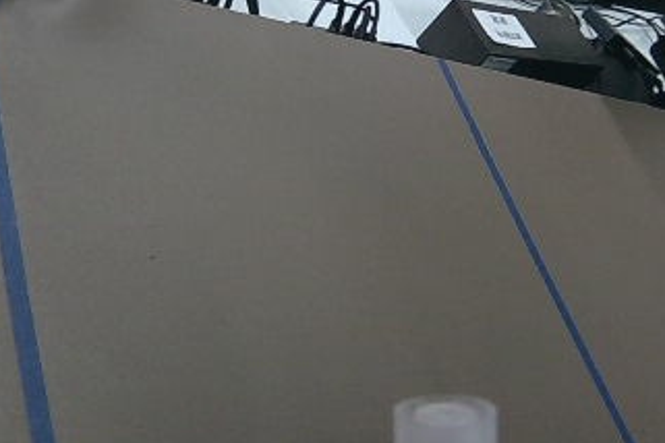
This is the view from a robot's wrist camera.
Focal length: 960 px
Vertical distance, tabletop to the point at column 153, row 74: 0 inches.
